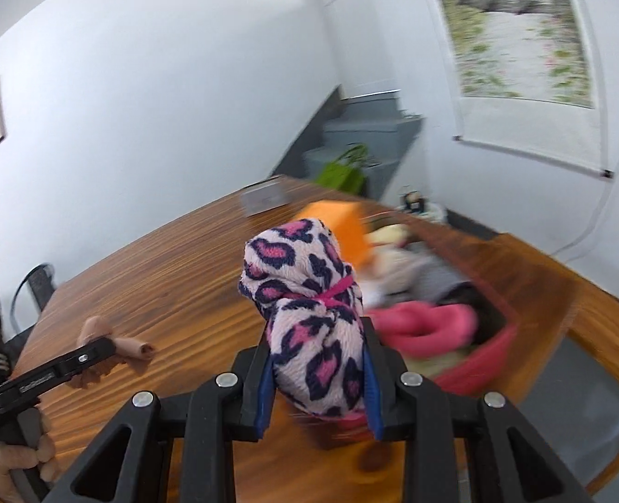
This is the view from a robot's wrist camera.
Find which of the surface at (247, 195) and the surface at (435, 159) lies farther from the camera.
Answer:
Looking at the surface at (247, 195) and the surface at (435, 159), the one further back is the surface at (435, 159).
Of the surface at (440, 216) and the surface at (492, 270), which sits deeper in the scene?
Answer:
As for the surface at (440, 216) and the surface at (492, 270), the farther away is the surface at (440, 216).
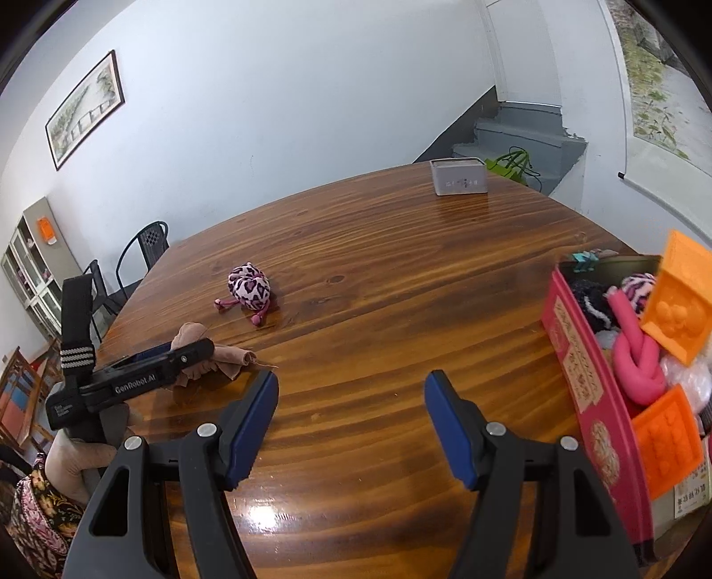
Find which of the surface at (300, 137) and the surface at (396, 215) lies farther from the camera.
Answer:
Looking at the surface at (300, 137) and the surface at (396, 215), the one further back is the surface at (300, 137).
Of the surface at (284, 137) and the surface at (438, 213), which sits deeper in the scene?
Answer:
As for the surface at (284, 137) and the surface at (438, 213), the farther away is the surface at (284, 137).
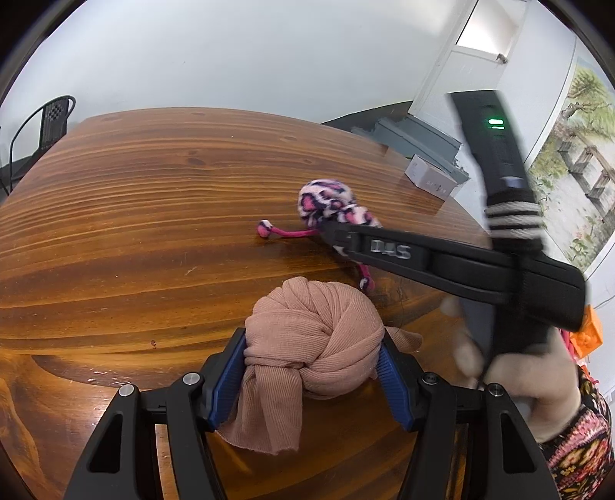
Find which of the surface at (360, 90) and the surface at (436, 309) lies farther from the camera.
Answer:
Looking at the surface at (360, 90) and the surface at (436, 309), the one further back is the surface at (360, 90).
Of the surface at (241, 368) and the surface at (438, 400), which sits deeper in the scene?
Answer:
As for the surface at (241, 368) and the surface at (438, 400), the farther away is the surface at (241, 368).
